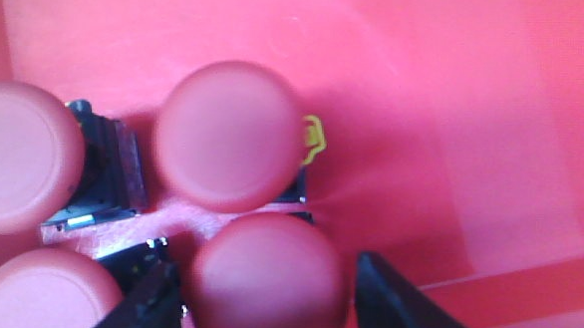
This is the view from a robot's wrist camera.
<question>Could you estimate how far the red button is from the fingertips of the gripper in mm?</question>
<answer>4 mm.</answer>
